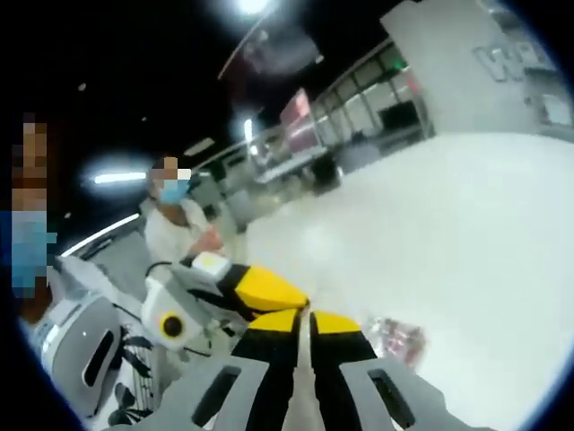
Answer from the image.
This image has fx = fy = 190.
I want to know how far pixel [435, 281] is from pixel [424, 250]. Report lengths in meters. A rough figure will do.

Roughly 0.06 m.

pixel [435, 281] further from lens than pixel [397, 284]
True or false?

False

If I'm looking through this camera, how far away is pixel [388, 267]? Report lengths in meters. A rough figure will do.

0.22 m from the camera.

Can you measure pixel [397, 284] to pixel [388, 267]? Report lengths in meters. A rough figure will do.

Best guess: 0.03 m.

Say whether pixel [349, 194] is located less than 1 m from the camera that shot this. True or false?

True

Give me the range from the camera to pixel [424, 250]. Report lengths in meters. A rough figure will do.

Roughly 0.21 m from the viewpoint.

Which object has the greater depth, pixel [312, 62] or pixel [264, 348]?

I think pixel [312, 62].

